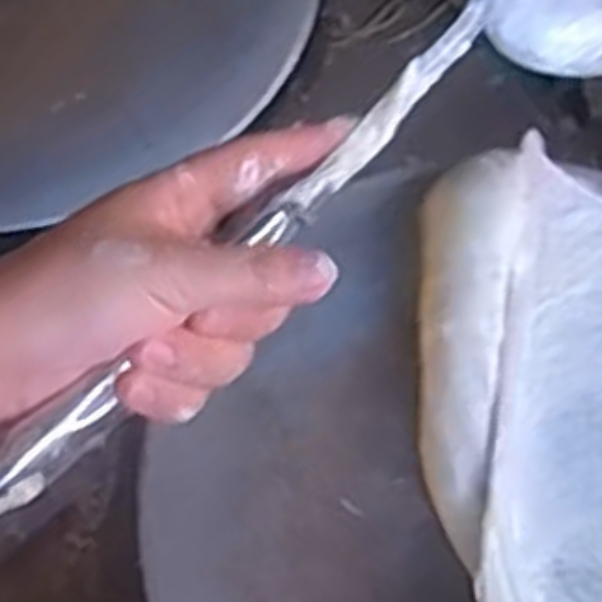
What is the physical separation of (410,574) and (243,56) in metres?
0.289

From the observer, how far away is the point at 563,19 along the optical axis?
0.461 metres

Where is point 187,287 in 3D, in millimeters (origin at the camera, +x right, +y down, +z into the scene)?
(-34, -4, 354)

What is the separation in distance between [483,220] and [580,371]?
0.282 ft

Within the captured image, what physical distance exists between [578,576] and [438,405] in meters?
0.096

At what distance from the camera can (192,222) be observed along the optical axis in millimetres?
382

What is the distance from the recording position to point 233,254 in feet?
1.172

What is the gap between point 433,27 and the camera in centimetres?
166.0

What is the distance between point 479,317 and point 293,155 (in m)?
0.185

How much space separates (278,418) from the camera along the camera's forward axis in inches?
21.82

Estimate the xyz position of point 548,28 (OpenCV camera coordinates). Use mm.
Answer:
(96, -105, 462)

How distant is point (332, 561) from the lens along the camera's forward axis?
52.2 centimetres

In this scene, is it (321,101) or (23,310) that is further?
(321,101)

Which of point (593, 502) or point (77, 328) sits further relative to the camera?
point (593, 502)

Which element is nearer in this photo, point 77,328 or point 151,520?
point 77,328

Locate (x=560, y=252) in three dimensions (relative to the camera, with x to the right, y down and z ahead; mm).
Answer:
(130, -25, 603)

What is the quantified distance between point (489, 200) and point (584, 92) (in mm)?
1067

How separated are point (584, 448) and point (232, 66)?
269 mm

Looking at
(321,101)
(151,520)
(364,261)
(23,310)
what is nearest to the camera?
(23,310)

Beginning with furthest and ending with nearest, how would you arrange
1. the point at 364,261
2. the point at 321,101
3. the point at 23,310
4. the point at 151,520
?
the point at 321,101 → the point at 364,261 → the point at 151,520 → the point at 23,310

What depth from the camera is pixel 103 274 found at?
0.349 metres

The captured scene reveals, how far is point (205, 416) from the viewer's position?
1.802 feet

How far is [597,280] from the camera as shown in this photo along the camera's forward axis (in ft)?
1.977
